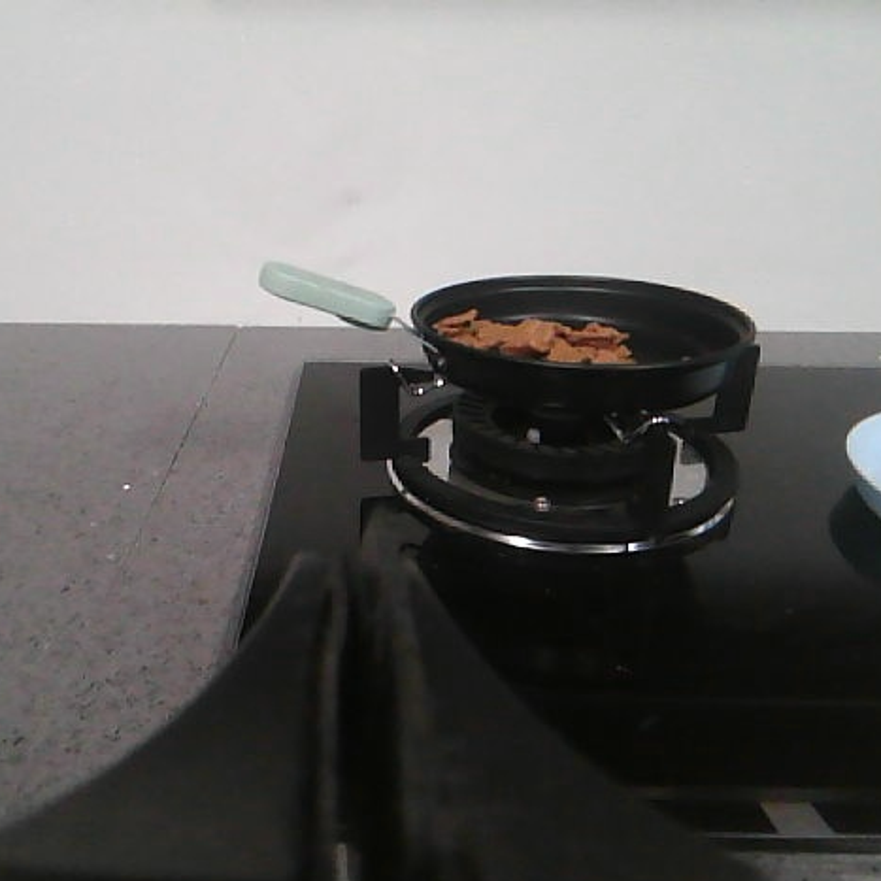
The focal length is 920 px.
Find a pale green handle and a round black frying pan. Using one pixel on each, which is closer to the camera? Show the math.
Pale green handle: at (359, 306), depth ≈ 42.1 cm
Round black frying pan: at (687, 340), depth ≈ 49.2 cm
Compare the depths: 42.1 < 49.2
Closer: pale green handle
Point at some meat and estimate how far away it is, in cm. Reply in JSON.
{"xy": [595, 344], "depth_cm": 46.1}
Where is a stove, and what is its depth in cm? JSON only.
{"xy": [704, 612], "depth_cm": 37.9}
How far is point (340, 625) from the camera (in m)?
0.11
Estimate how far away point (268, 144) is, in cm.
70.1
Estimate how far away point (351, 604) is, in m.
0.12
